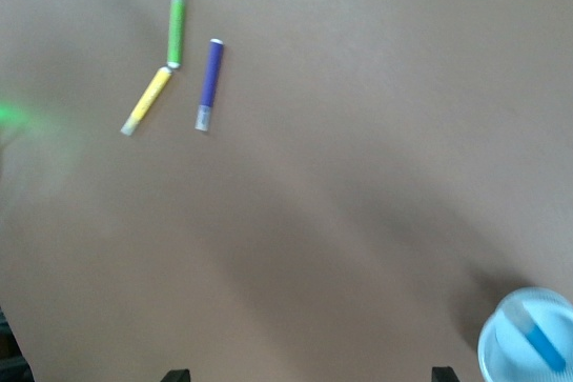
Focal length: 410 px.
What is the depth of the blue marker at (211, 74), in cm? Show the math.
Real size ≈ 13.1 cm
Opposite edges: (201, 129), (218, 39)
Apparent size = √((218 − 201)² + (129 − 39)²) = 92 px
Distance = focal length × real size / apparent size = 410 × 13.1 / 92 = 58.4 cm
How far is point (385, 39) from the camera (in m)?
0.48
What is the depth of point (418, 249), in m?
0.45
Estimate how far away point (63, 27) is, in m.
0.77
